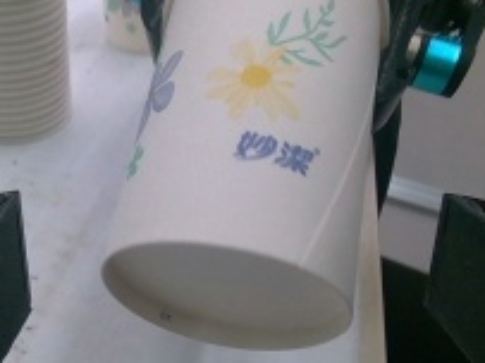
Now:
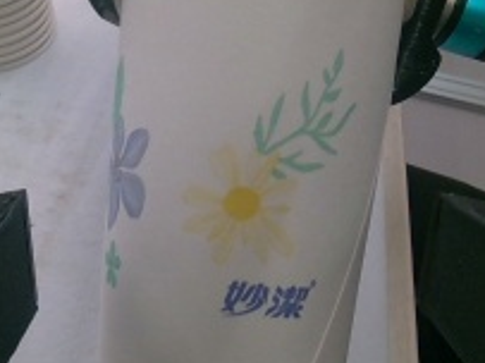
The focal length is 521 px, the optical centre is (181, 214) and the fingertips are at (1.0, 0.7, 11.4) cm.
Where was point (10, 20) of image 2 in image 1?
[33, 100]
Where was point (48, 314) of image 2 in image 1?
[43, 359]
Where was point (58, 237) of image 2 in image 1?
[59, 290]
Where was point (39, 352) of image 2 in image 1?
out of view
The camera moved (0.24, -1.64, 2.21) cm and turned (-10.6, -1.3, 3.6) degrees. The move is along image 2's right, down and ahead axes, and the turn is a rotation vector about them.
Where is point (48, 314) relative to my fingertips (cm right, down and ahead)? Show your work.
Same point in image 1: (43, 359)
Lens distortion: small
Corrected for the turn = (43, 359) rotated by (10.6, 1.3, -3.6) degrees = (66, 266)
Disparity in y = 266 − 314 = -48 px
Pixels from centre = 266 − 214 = 52 px
Depth = (focal length × move down − pixels from centre × move ahead) ÷ disparity = (521 × (-1.64) − 52 × 2.21) ÷ (-48) = (-854.44 − 114.92) ÷ (-48) = -969.36 ÷ (-48) = 20.2 cm
Right of the camera = (x − centre x) × depth ÷ focal length = (48 − 181) × 20.2 ÷ 521 = -5.2 cm
Down from the camera = (y − centre y) × depth ÷ focal length = (314 − 214) × 20.2 ÷ 521 = 3.9 cm
Offset = (right, down, depth) − fingertips = (-5.2, 3.9, 20.2) − (1.0, 0.7, 11.4) = (-6.2, 3.2, 8.8) cm
Between the fingers? no
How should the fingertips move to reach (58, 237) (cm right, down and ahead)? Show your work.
Same point in image 1: (59, 290)
Lens distortion: small
Corrected for the turn = (59, 290) rotated by (10.6, 1.3, -3.6) degrees = (75, 200)
Disparity in y = 200 − 237 = -37 px
Pixels from centre = 200 − 214 = -14 px
Depth = (focal length × move down − pixels from centre × move ahead) ÷ disparity = (521 × (-1.64) − (-14) × 2.21) ÷ (-37) = (-854.44 − (-30.94)) ÷ (-37) = -823.5 ÷ (-37) = 22.3 cm
Right of the camera = (x − centre x) × depth ÷ focal length = (58 − 181) × 22.3 ÷ 521 = -5.3 cm
Down from the camera = (y − centre y) × depth ÷ focal length = (237 − 214) × 22.3 ÷ 521 = 1.0 cm
Offset = (right, down, depth) − fingertips = (-5.3, 1.0, 22.3) − (1.0, 0.7, 11.4) = (-6.3, 0.3, 10.9) cm
Between the fingers? no
